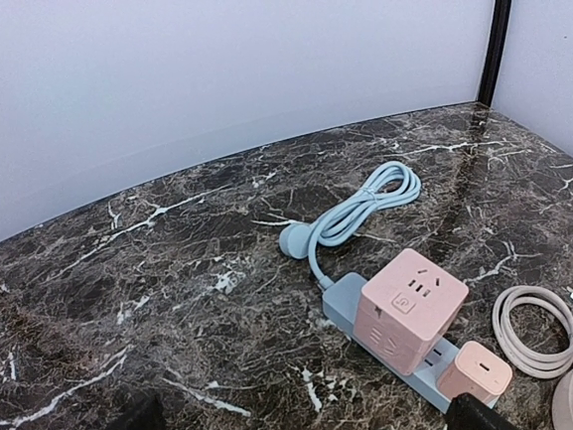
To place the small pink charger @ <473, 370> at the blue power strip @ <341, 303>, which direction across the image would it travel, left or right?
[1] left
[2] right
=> [1] left
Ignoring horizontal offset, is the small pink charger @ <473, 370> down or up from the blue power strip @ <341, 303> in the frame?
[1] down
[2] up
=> [1] down
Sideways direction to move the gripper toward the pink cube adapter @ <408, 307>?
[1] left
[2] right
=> [2] right
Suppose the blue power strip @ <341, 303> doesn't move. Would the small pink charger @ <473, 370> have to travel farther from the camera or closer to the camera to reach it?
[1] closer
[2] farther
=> [2] farther
